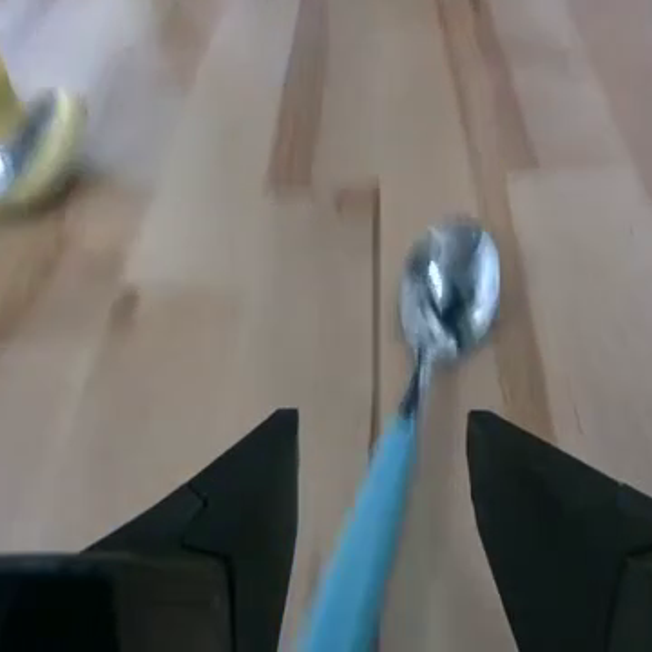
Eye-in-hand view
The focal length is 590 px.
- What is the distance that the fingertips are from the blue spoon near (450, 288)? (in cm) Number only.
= 6.9
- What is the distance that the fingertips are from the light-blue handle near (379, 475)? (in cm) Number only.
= 3.6
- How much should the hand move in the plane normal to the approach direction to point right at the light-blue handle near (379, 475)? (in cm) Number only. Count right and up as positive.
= [0.1, -2.6]
